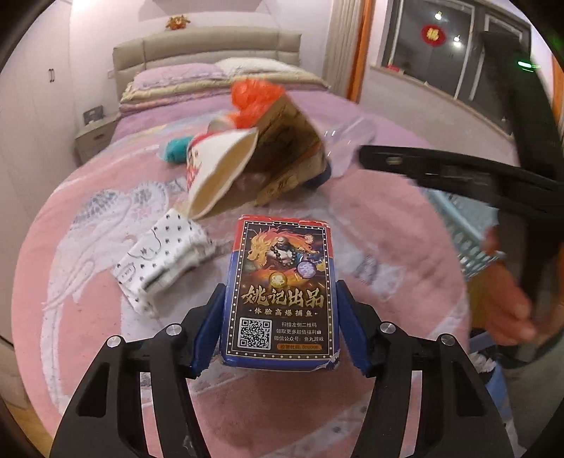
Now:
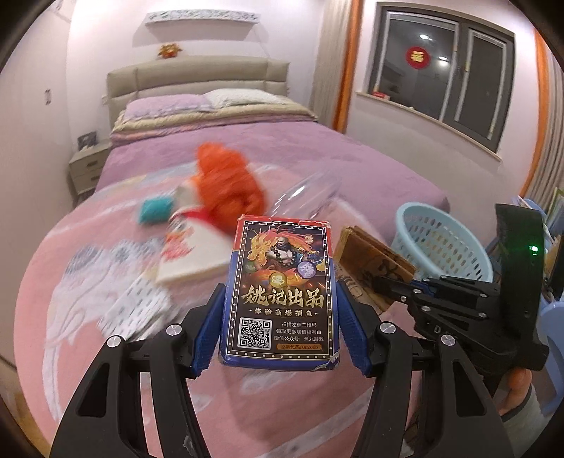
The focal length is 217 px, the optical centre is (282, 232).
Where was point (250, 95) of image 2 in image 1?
[263, 64]
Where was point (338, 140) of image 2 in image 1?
[352, 109]
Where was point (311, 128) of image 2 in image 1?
[325, 97]
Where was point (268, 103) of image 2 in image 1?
[282, 72]
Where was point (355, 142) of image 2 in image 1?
[369, 112]
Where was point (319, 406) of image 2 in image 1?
hidden
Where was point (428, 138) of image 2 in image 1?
[442, 114]
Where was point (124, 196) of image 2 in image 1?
[143, 143]
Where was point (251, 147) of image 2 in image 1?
hidden
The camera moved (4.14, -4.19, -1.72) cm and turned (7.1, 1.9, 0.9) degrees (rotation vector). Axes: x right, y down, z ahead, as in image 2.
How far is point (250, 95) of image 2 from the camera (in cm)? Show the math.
In image 1: (263, 64)
Lens distortion: too large to triangulate
Depth: about 158.3 cm
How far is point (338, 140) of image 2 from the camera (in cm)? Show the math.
In image 1: (352, 109)
Lens distortion: too large to triangulate
Depth: about 139.6 cm
